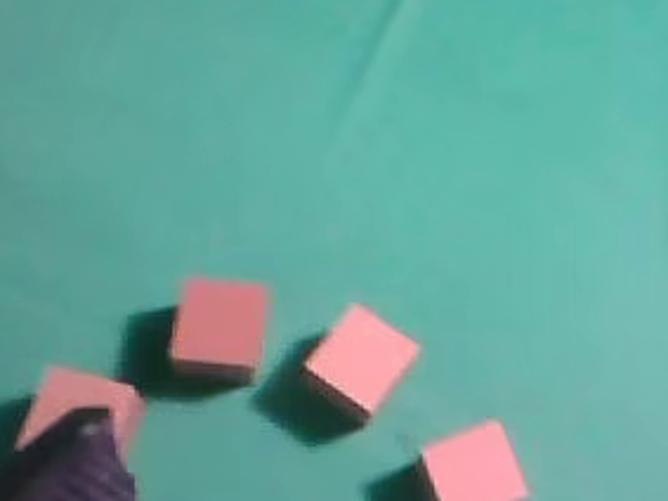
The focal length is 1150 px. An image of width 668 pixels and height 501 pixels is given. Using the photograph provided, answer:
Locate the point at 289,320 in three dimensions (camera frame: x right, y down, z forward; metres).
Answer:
(-0.017, 0.027, 0.456)

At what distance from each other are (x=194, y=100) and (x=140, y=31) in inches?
1.58

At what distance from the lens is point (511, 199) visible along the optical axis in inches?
18.56

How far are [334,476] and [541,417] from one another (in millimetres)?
81

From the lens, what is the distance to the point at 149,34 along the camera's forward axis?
49.7 centimetres

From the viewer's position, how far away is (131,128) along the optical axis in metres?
0.483

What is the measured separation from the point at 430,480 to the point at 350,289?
0.085 m

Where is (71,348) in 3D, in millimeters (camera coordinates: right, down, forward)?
(-96, 36, 453)

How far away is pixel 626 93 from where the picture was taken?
0.489 meters

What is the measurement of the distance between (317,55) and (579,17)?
0.118 meters

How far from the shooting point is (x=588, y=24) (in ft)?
1.642

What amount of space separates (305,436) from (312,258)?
0.069 metres

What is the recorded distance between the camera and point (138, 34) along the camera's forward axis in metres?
0.497

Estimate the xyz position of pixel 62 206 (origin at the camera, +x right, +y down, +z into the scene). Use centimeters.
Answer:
(-10.5, -1.8, 47.2)

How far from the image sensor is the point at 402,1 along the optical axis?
503 millimetres

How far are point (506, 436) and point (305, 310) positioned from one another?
91mm

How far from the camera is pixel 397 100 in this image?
0.487m

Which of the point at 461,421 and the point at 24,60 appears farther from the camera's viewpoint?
the point at 24,60

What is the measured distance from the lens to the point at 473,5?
0.503m
